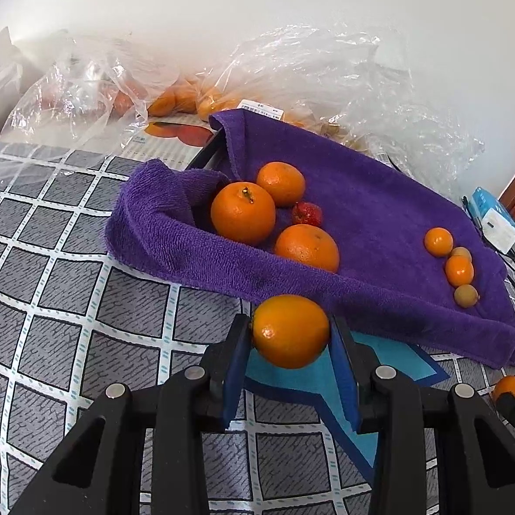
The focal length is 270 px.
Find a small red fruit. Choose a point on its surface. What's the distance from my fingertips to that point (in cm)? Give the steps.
Where the fingertips would meet: at (288, 323), depth ≈ 13.1 cm
Small red fruit: at (307, 213), depth ≈ 19.7 cm
Ahead = object depth - fingertip depth = 19.7 - 13.1 = 6.6 cm
Right of the fingertips ≈ 1.3 cm
Down from the fingertips ≈ -6.4 cm
Total distance = √(ahead² + right² + down²) = √(6.6² + 1.3² + (-6.4)²) = 9.3 cm
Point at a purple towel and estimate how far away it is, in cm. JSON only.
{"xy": [381, 221], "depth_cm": 26.7}
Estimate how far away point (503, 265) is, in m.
0.25
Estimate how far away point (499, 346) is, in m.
0.18
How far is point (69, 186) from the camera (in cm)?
14.7
